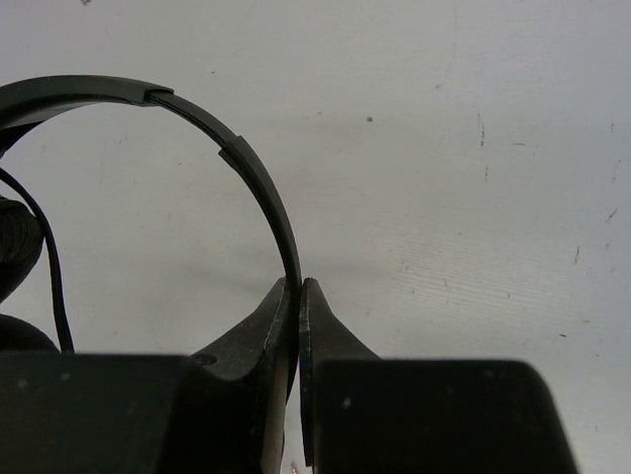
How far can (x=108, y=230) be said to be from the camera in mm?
488

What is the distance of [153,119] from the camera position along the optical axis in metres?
0.50

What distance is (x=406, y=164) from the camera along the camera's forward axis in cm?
39.1

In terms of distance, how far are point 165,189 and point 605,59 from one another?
0.47 meters

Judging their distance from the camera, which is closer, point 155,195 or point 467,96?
point 467,96

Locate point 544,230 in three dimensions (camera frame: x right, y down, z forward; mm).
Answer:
(201, -5, 345)

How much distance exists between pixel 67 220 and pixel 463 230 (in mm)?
484

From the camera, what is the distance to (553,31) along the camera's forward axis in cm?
37.1

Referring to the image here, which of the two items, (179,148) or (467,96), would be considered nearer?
(467,96)

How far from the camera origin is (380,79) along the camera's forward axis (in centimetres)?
41.5

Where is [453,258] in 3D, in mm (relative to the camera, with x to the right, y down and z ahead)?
(127, 20, 364)

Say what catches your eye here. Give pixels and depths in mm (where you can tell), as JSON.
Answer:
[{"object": "thin cable", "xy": [56, 289]}, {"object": "earcup", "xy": [11, 254], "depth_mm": 140}, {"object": "headband", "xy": [256, 184], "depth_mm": 119}]

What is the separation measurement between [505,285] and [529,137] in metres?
0.14

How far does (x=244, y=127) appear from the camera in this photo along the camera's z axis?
454 mm

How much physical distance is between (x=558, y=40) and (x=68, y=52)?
61.8 cm

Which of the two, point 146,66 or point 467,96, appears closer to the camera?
point 467,96

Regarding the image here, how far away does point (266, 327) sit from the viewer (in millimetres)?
95

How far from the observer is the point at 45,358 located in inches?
1.30
